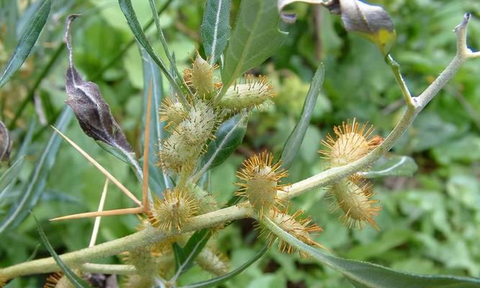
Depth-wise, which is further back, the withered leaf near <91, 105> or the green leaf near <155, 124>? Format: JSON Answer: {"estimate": "green leaf"}
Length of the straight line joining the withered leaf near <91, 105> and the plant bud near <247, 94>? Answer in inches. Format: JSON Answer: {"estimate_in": 1.2}
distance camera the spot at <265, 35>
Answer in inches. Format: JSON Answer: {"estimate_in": 5.2}
